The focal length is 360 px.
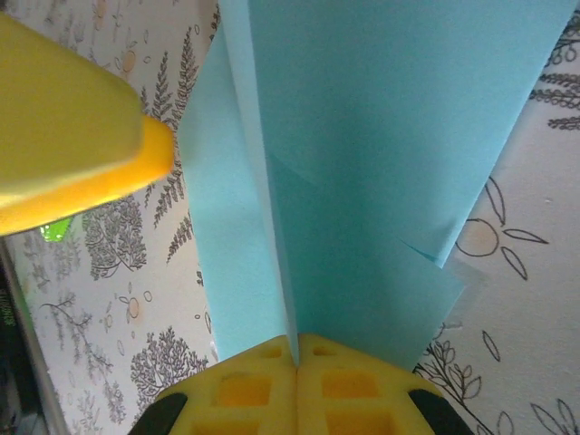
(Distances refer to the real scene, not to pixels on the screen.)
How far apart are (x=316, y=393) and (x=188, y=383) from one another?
24 mm

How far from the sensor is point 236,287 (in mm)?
112

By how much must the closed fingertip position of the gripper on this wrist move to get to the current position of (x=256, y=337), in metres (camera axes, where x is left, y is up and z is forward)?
(0.012, -0.001, 0.014)

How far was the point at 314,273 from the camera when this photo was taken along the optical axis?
0.094m

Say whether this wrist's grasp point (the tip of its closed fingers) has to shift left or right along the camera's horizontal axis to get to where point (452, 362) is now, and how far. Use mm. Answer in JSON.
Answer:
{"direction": "right", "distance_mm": 32}

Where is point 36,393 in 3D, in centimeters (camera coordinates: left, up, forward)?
(16.9, -11.6, 23.0)

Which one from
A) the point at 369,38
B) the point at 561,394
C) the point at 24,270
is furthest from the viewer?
the point at 24,270

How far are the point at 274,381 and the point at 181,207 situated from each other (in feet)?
0.296

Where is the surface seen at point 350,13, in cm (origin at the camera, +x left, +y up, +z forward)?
(-1.5, 5.3, 9.1)

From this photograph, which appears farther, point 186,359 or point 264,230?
point 186,359

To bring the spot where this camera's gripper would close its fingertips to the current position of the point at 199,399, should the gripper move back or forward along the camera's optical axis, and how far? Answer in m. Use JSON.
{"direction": "back", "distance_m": 0.032}

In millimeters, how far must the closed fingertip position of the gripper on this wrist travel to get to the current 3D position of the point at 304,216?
36

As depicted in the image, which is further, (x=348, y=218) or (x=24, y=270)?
(x=24, y=270)

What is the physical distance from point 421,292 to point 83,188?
3.81 inches

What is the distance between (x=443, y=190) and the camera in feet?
0.247

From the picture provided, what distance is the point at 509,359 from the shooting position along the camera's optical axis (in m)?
0.067

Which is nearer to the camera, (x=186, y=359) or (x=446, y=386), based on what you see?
(x=446, y=386)

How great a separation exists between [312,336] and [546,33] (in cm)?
8.0

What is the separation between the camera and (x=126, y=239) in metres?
0.168

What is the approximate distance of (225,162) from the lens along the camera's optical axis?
0.379ft

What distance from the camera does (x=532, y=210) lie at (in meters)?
0.066

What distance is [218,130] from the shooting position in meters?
0.119

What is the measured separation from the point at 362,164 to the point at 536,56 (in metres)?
0.040

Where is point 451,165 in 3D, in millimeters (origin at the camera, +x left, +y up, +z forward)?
(-34, 11, 75)

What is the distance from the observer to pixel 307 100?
3.86 inches

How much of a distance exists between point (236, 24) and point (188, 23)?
4.1 centimetres

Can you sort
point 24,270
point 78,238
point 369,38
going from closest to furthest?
1. point 369,38
2. point 78,238
3. point 24,270
